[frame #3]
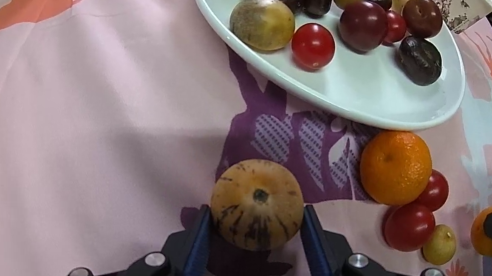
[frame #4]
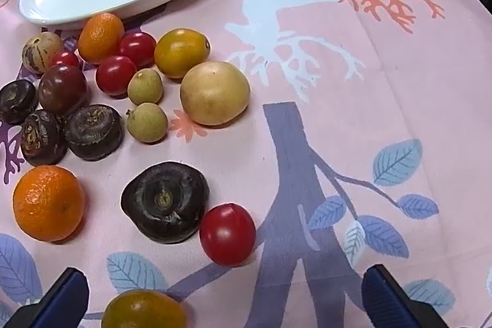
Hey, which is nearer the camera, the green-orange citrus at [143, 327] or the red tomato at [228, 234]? the green-orange citrus
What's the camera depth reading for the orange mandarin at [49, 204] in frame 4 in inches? 6.5 inches or so.
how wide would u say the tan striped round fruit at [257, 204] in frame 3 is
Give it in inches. Close to 1.6 inches.
